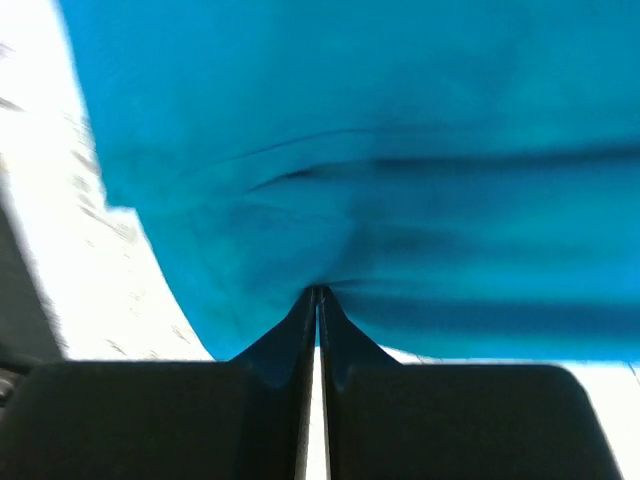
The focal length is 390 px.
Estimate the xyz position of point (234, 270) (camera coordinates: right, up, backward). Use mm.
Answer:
(-34, -10, -154)

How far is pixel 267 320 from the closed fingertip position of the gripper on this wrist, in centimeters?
2.5

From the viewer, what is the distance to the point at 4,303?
8.14 inches

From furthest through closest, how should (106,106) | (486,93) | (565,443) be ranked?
(106,106) → (486,93) → (565,443)

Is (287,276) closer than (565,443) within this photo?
No

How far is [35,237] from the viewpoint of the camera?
0.173 metres

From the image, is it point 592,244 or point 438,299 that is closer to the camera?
point 592,244

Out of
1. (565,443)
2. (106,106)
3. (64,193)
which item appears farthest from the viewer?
(64,193)

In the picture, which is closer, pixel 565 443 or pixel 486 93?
pixel 565 443

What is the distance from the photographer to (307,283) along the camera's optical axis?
5.75 inches

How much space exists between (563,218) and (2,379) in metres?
0.324

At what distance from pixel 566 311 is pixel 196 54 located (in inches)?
5.54

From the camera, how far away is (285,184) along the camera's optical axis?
0.422 feet

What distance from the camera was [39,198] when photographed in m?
0.159

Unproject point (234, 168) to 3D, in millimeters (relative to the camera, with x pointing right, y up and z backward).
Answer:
(-29, 25, -131)

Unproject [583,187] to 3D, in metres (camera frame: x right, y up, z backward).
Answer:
(0.073, 0.016, -0.107)

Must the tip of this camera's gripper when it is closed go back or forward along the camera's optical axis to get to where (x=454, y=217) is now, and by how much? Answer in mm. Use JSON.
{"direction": "back", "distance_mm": 29}

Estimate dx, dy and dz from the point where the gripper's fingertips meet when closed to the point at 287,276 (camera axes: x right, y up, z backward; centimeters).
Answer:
(-1.1, 0.7, 0.2)

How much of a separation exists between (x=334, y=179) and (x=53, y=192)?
0.380ft

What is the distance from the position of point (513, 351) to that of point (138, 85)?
0.510 ft

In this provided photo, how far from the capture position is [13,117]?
5.54 inches

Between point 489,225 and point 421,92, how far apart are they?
0.146 feet

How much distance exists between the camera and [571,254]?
0.117 meters

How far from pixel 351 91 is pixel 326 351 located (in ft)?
0.233

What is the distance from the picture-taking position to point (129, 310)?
0.185 meters

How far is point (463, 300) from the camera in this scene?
13.5 centimetres

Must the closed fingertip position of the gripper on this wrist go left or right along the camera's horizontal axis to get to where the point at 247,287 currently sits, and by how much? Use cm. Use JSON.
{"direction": "left", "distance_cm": 2.8}
